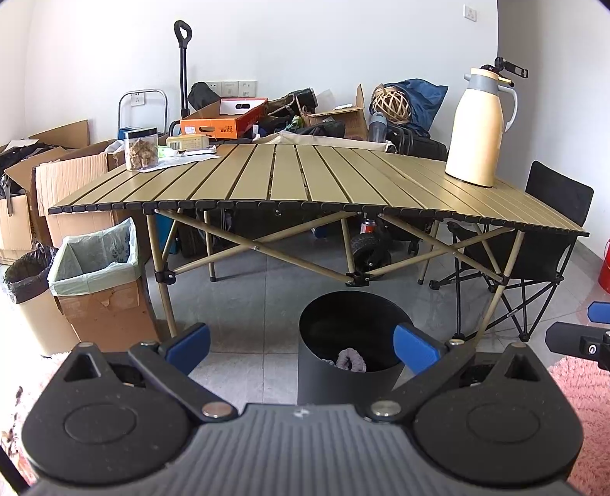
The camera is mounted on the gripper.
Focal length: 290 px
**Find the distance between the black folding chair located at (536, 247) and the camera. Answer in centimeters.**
71.7 cm

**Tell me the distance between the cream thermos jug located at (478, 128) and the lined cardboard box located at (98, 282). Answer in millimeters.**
929 mm

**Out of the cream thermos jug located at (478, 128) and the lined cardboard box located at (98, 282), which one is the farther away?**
the cream thermos jug

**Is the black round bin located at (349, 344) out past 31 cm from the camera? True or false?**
true

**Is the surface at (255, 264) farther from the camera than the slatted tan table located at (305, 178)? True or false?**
true

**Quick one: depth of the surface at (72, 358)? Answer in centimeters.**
6.6 cm

